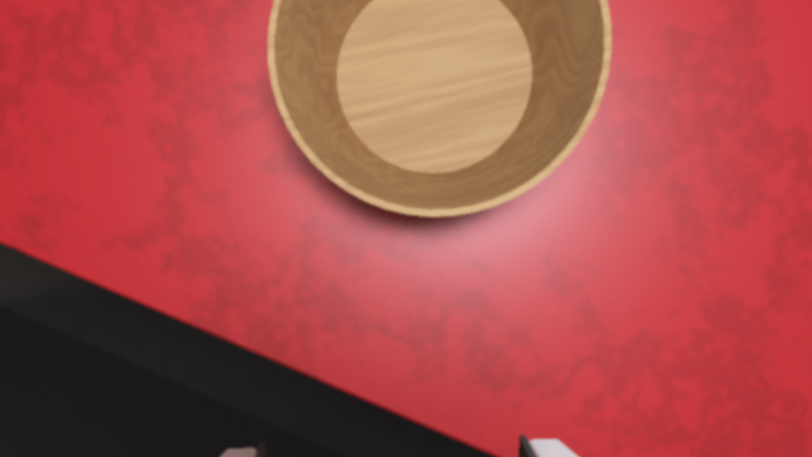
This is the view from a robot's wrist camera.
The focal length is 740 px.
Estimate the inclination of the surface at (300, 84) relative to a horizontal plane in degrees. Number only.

76

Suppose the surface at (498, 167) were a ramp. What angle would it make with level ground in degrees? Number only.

76

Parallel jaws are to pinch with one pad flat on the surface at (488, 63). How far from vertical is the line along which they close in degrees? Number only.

0

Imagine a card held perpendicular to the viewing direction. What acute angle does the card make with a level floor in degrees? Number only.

2

